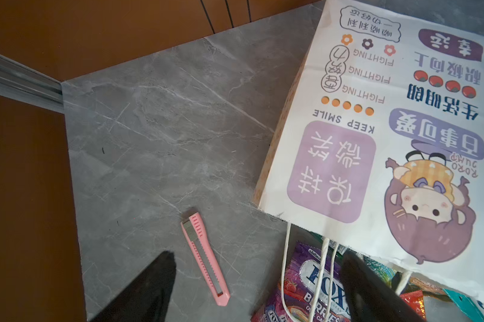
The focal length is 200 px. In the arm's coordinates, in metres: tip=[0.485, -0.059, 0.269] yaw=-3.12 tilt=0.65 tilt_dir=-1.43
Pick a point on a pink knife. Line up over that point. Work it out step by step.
Pink knife: pixel (204, 258)
Where the gripper would land: (269, 208)
Offset right in the picture: about -0.108 m
Offset up in the picture: about -0.074 m
Picture right, in the arm's axes = (cos(yaw), sin(yaw)) = (cos(-3.12), sin(-3.12)) = (-1.000, -0.022)
Picture up, in the arm's axes = (-sin(yaw), cos(yaw)) = (0.022, -1.000)
Move = offset right * picture right + offset up * picture up = -0.108 * (-1.000, -0.022) + (-0.074) * (0.022, -1.000) = (0.106, 0.076) m
New position = tip + move = (0.485, -0.059) + (0.106, 0.076) = (0.591, 0.017) m
Distance to move = sqrt(0.106^2 + 0.076^2) = 0.130 m
Lined up before moving (within 0.02 m)? 0.130 >= 0.02, so no
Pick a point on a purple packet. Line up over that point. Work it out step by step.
Purple packet: pixel (307, 285)
Where the gripper would land: (269, 208)
Offset right in the picture: about 0.053 m
Offset up in the picture: about -0.095 m
Picture right, in the arm's axes = (cos(yaw), sin(yaw)) = (cos(-3.12), sin(-3.12)) = (-1.000, -0.022)
Picture up, in the arm's axes = (-sin(yaw), cos(yaw)) = (0.022, -1.000)
Move = offset right * picture right + offset up * picture up = 0.053 * (-1.000, -0.022) + (-0.095) * (0.022, -1.000) = (-0.055, 0.094) m
New position = tip + move = (0.485, -0.059) + (-0.055, 0.094) = (0.430, 0.035) m
Distance to move = sqrt((-0.055)^2 + 0.094^2) = 0.109 m
Lined up before moving (within 0.02 m)? 0.109 >= 0.02, so no
